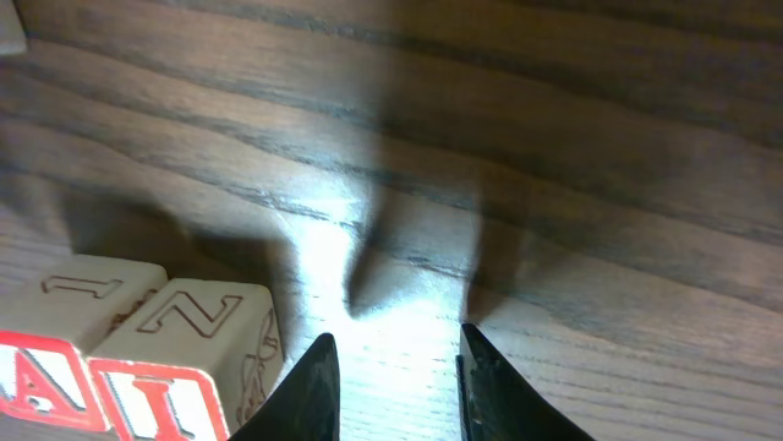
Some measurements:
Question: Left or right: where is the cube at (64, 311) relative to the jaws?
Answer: left

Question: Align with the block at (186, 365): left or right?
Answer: left

